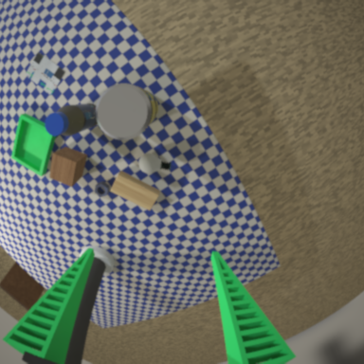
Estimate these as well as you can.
Input: distance the card at (45,73) and the bulb at (152,163)
Use cm. Roughly is fine. Tell me briefly.
Output: 28 centimeters or so.
Input: How far into the scene is the block at (135,190), counting from the camera? Use cm. Roughly is fine. Answer in a sentence.
Output: The camera is 35 centimeters from the block at (135,190).
Input: I need to know which of the card at (45,73) and the tray at (32,144) is farther from the camera. Answer in a sentence.
Output: The tray is the more distant one.
Input: In terms of depth, which comes first from the camera: the bottle at (71,119) or the surface at (55,77)? Answer in a sentence.
Output: I'd say the bottle at (71,119).
Input: Which is closest to the camera between the nut at (100,191) and the surface at (271,151)? Tell me briefly.
Output: Going with the nut at (100,191).
Input: Give the depth of the surface at (268,288) relative to the camera. Use cm. Roughly is fine. Answer in a sentence.
Output: The depth is 180 centimeters.
Input: Estimate how far from the lens the bulb at (152,163) is. Use cm. Roughly is fine. Tell me briefly.
Output: Around 32 centimeters.
Input: checking depth order, the can at (125,111) or the surface at (334,256) nearer the camera? Answer in a sentence.
Output: The can at (125,111) is closer to the camera.
